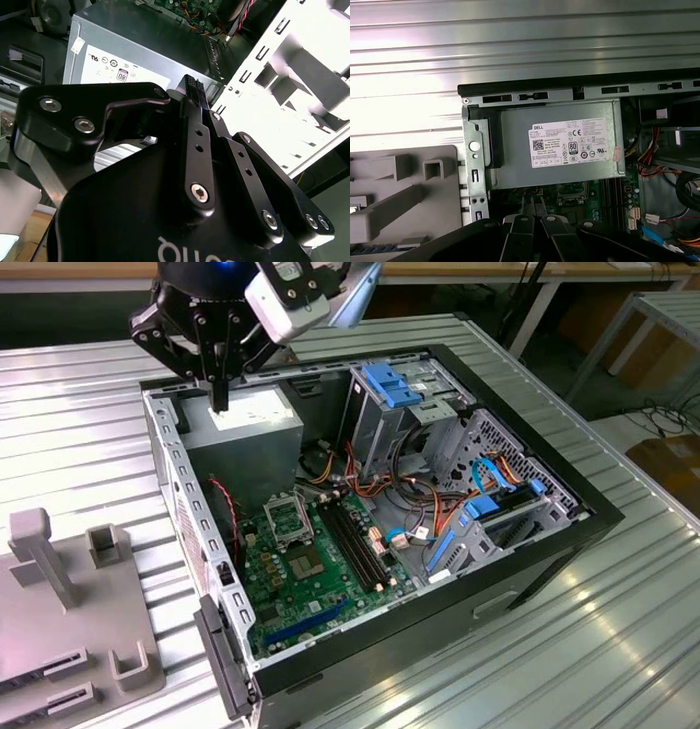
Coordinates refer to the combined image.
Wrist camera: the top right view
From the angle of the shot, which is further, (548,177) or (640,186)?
(640,186)

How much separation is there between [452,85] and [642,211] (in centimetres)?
39.0

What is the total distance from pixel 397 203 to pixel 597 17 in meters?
0.426

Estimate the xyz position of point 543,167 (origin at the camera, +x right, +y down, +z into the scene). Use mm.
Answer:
(19, 32, 213)

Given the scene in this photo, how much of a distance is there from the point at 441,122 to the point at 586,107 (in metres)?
0.251

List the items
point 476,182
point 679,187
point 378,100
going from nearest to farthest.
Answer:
point 476,182 → point 679,187 → point 378,100

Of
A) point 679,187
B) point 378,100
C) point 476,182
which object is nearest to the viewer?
point 476,182

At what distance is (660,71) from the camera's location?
0.676ft

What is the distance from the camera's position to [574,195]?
13.83 inches

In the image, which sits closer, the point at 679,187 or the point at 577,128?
the point at 577,128

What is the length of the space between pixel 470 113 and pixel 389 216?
177 mm

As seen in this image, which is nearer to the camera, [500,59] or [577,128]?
[577,128]

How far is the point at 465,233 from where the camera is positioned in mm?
95

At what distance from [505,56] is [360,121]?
0.266 meters

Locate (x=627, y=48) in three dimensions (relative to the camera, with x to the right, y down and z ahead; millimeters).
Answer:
(180, -150, 372)

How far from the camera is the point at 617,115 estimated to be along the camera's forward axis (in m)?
0.215

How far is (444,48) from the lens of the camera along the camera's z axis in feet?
1.193

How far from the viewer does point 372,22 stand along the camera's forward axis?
1.181 ft

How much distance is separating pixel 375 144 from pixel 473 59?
22.1cm

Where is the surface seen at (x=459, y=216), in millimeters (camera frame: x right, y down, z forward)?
(-108, 137, 362)

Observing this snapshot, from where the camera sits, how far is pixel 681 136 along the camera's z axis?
369 mm

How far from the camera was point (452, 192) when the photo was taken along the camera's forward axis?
0.362 metres

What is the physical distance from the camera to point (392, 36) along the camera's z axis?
0.361m
